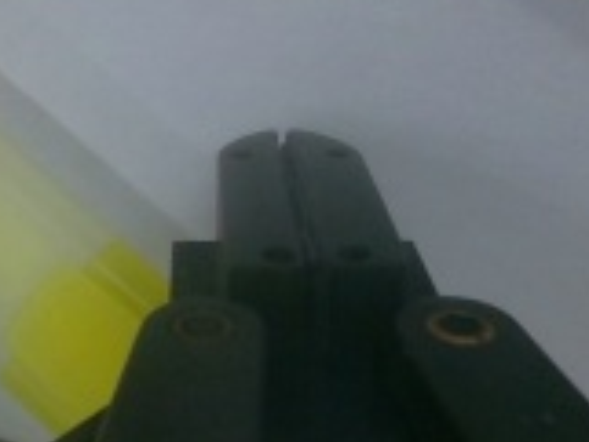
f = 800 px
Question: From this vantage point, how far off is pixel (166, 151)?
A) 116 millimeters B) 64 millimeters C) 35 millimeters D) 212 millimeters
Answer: A

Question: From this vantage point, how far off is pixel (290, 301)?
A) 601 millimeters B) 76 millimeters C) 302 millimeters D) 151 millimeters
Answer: B

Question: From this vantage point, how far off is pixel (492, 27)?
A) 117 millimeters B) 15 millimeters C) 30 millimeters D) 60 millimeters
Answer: A

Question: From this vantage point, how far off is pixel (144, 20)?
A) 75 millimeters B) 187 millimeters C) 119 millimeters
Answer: C

